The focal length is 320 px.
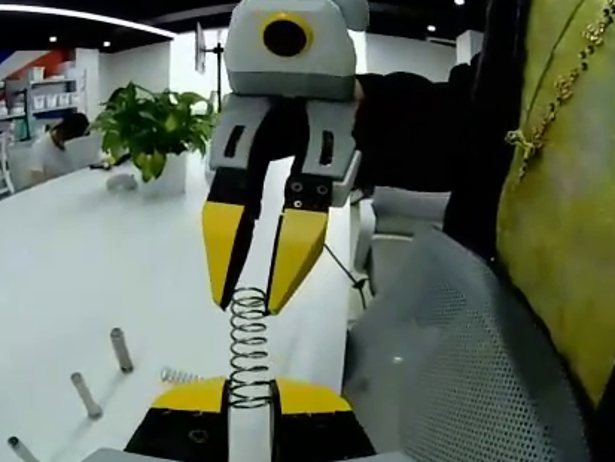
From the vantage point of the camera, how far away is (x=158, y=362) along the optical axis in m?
0.30

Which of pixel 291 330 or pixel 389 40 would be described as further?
pixel 389 40

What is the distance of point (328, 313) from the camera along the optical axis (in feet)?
1.38

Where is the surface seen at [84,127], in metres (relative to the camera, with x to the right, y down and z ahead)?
(-1.110, -0.542, 1.243)

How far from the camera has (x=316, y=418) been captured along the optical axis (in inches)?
3.10

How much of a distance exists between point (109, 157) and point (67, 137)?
38.5 centimetres

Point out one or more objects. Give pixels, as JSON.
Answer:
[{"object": "spring", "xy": [249, 340]}]

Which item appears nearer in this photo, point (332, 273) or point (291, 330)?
point (291, 330)

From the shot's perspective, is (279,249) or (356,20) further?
(356,20)

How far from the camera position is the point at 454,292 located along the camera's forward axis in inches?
10.22

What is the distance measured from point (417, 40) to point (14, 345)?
5576mm

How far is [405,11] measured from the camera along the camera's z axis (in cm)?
346.0

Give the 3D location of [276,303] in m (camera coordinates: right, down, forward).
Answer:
(-0.012, 0.030, 0.127)

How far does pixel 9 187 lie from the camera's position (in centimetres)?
188.7

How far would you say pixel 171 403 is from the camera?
79 millimetres

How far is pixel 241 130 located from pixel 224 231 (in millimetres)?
67

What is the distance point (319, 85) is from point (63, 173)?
5.485ft

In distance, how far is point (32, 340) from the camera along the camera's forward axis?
0.880 ft
